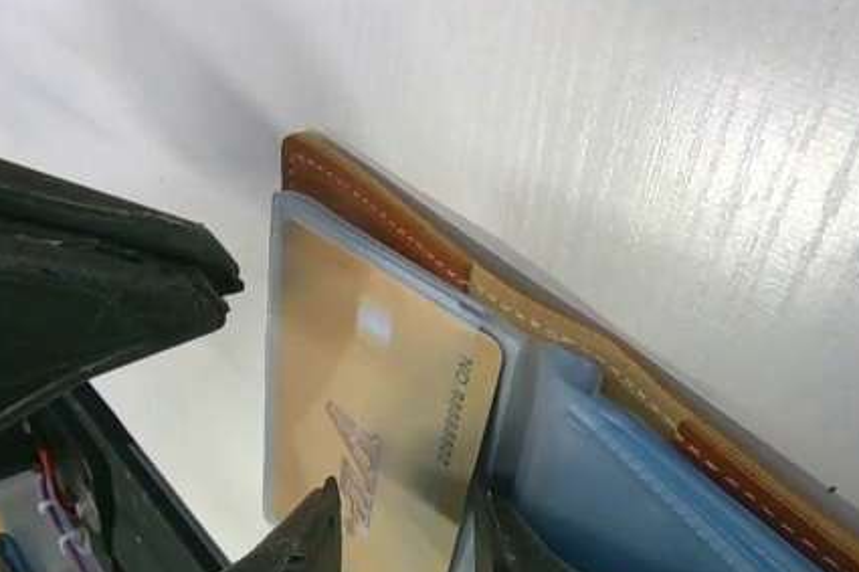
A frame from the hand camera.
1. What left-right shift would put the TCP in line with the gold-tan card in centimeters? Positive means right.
-0.5
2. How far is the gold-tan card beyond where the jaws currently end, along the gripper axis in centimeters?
1.8
